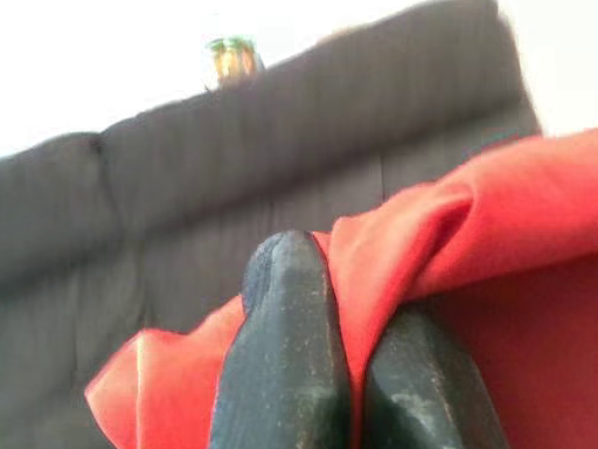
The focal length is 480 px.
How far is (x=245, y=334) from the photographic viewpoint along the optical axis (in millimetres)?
64

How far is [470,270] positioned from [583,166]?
0.071ft

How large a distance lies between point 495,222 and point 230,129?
632mm

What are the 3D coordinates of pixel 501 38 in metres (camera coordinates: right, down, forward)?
(0.298, -0.274, 0.695)

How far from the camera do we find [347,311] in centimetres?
6.3

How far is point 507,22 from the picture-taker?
70.7cm

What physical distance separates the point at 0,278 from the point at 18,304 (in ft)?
0.16

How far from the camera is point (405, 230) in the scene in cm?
6.4

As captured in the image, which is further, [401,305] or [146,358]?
[146,358]

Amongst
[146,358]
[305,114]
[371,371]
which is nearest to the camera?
[371,371]

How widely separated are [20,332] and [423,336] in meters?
0.83

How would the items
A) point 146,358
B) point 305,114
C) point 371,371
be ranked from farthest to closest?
1. point 305,114
2. point 146,358
3. point 371,371

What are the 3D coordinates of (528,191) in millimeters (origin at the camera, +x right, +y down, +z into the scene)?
(31, -4, 63)

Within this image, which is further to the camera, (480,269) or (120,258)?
(120,258)

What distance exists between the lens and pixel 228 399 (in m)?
0.06

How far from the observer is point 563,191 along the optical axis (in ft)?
0.21

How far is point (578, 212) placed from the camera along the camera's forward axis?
63 mm

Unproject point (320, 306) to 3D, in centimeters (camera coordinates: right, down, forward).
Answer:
(0.3, 1.1, 6.3)

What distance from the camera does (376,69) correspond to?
2.174 feet

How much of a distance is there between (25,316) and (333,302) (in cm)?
81.8

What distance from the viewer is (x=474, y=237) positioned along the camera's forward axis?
0.06 meters

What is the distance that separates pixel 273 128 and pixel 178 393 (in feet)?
1.97

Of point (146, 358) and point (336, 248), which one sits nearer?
point (336, 248)
